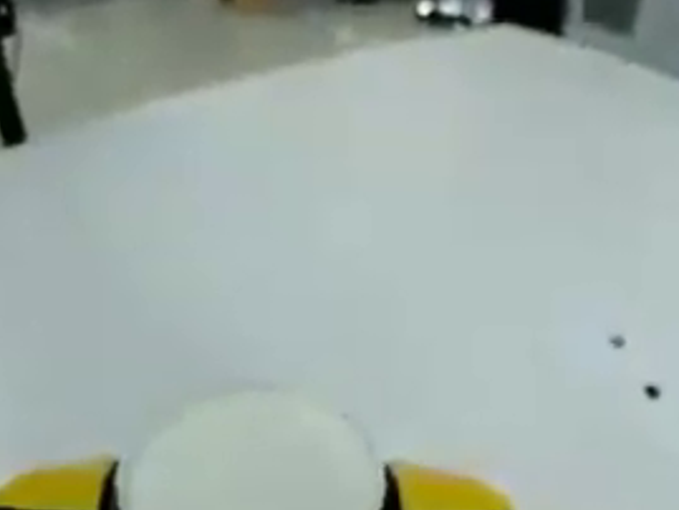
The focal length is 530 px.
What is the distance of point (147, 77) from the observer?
325.6cm

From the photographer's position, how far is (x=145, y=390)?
220mm

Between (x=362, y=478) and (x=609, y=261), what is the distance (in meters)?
0.262

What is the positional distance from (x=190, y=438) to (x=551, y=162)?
38.6 cm

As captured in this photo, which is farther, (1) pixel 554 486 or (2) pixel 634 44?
(2) pixel 634 44

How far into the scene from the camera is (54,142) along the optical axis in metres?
0.449

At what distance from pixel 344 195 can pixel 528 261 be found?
131mm

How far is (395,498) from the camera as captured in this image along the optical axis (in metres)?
0.100

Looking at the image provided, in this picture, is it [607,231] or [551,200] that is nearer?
[607,231]

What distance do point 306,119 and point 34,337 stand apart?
31.4 cm

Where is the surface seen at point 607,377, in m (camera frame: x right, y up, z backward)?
(0.128, -0.058, -0.228)

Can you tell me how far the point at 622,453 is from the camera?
19.3 centimetres

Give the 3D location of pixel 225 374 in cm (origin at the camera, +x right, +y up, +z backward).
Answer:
(-4.9, -5.4, -23.0)

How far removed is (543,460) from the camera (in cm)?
19.4

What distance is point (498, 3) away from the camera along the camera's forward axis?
378.3 cm

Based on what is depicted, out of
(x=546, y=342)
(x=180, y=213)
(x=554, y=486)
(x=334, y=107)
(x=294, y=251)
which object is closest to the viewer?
(x=554, y=486)

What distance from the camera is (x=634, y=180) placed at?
15.34 inches

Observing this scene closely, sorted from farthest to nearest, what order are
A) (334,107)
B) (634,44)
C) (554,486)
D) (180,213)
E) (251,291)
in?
(634,44) → (334,107) → (180,213) → (251,291) → (554,486)

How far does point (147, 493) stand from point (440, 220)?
27.6 centimetres

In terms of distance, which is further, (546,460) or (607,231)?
(607,231)

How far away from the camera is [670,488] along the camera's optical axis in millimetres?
176

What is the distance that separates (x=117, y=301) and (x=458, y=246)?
0.196 m

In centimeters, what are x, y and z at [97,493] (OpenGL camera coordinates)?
(-4.3, -4.6, -8.6)
